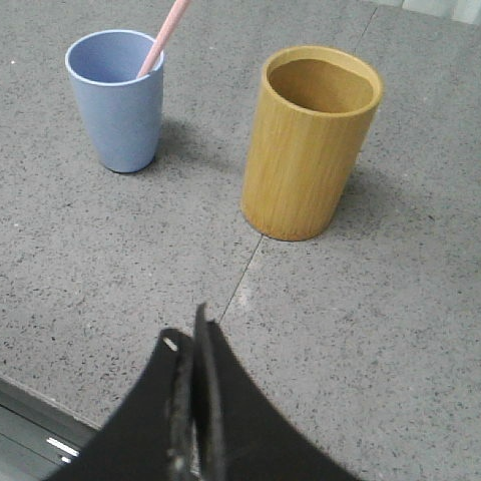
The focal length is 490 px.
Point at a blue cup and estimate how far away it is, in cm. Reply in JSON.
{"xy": [119, 104], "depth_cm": 38.4}
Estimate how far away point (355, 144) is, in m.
0.338
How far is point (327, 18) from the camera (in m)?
0.643
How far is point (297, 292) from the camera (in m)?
0.381
